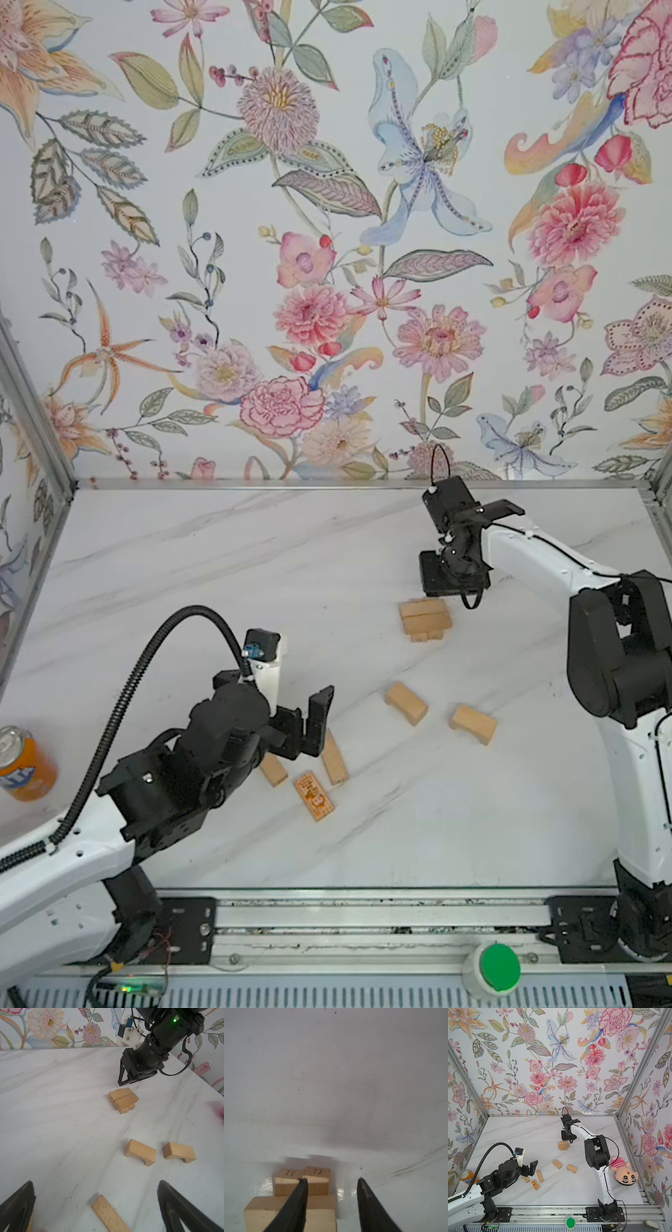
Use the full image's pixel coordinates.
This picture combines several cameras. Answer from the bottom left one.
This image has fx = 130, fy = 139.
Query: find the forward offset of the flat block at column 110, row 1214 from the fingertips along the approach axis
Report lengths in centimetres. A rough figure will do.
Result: approx. 6 centimetres
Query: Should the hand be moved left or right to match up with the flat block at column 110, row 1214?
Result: right
